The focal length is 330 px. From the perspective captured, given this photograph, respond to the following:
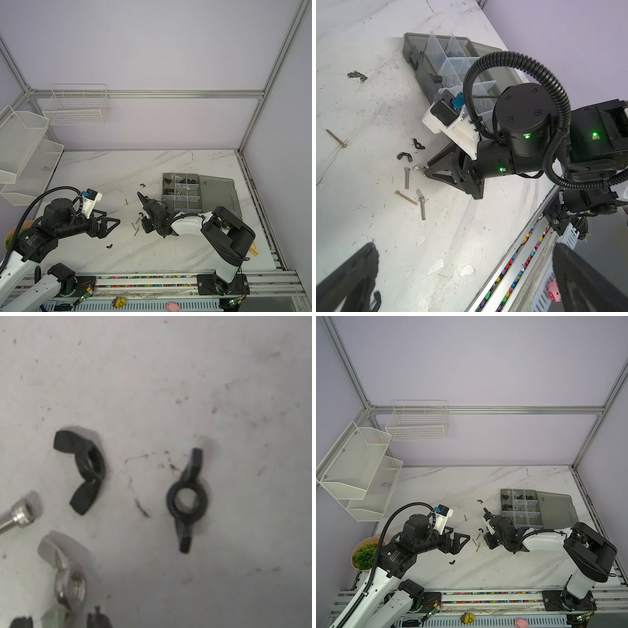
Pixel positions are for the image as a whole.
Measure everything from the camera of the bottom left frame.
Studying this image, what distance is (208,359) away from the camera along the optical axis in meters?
0.118

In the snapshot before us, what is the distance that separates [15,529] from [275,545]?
0.080m

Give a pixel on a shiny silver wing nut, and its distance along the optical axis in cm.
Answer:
(65,574), 10.7 cm

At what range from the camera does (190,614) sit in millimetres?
111

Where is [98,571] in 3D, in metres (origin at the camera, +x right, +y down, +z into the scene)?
(-0.019, 0.030, 0.110)

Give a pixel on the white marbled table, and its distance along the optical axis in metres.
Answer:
(308, 334), 0.121 metres

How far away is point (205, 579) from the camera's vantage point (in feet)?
0.368

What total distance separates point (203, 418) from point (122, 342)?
0.037m

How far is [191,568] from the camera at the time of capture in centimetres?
11.2

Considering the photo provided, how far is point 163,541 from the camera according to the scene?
11.2 centimetres

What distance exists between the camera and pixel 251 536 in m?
0.114

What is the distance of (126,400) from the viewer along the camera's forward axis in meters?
0.116

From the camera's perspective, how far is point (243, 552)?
114mm

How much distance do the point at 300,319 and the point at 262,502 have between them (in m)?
0.056

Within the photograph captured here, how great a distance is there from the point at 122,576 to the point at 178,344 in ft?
0.244

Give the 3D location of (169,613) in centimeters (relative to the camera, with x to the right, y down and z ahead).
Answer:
(0.2, 4.0, 11.1)
